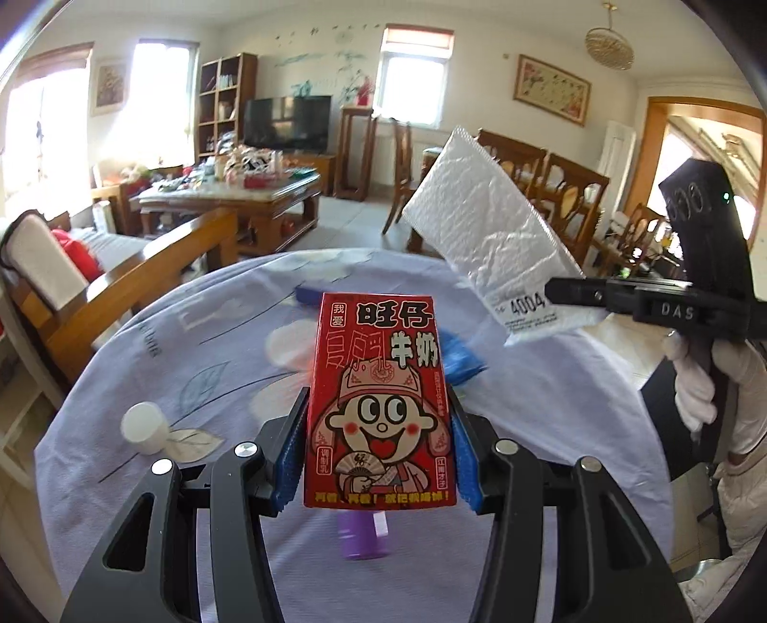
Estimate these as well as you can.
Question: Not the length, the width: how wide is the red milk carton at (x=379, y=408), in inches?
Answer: About 1.9in.

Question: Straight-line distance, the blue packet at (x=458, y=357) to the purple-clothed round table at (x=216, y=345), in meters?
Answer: About 0.215m.

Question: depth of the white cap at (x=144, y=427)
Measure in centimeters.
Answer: About 15.0cm.

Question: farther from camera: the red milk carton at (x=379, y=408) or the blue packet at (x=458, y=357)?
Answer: The blue packet.

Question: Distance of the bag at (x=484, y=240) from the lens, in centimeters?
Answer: About 19.2cm.

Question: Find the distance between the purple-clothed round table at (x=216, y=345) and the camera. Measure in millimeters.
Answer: About 245mm.

